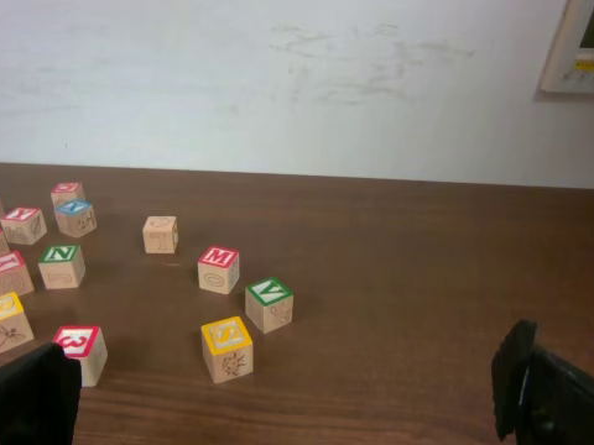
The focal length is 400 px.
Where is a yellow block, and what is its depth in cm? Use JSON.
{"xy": [225, 334], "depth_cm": 29.0}
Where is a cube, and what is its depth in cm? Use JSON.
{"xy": [3, 323], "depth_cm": 30.1}
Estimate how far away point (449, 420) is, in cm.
26.7
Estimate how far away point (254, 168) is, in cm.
62.2
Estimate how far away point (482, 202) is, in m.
0.553
